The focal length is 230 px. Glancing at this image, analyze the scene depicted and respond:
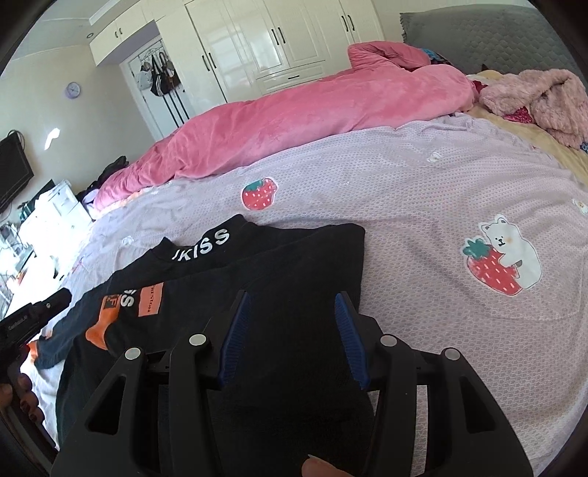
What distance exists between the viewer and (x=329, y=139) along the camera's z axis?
38.3 centimetres

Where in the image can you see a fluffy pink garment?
[537, 99]

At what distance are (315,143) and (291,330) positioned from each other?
34.2 centimetres

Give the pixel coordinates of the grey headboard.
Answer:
(496, 37)

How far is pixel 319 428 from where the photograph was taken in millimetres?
99

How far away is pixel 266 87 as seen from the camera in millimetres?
2072

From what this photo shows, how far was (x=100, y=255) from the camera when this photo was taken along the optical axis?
391 mm

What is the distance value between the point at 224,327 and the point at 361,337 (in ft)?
0.183

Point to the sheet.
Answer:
(441,206)

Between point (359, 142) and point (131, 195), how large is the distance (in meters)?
0.783

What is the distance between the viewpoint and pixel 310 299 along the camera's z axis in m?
0.169

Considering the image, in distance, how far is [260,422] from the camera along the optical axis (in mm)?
111

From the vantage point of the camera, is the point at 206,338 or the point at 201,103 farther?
the point at 201,103

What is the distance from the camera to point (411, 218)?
0.207 m

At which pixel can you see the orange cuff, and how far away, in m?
(110,312), 0.228 m

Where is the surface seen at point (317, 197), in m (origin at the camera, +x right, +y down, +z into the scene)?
(0.032, -0.056, 0.283)

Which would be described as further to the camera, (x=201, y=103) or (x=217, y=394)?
(x=201, y=103)

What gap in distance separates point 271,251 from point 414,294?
140 millimetres

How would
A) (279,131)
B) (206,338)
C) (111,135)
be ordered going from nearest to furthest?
1. (206,338)
2. (279,131)
3. (111,135)

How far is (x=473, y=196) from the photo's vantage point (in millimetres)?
199

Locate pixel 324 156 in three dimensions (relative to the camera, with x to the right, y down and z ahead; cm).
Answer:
(5.4, -13.9, 35.0)
